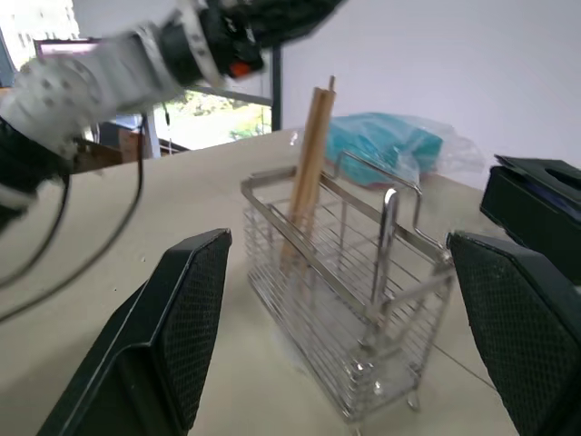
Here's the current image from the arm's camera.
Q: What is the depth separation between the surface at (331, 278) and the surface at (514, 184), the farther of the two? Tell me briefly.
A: By about 0.270m.
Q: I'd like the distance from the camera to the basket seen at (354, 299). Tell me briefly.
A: Somewhere near 0.212m.
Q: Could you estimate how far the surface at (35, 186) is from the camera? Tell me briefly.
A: Close to 0.261m.
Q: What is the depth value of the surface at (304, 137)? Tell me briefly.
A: About 0.362m from the camera.
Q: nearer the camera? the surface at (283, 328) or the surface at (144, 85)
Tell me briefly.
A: The surface at (144, 85) is the nearer one.
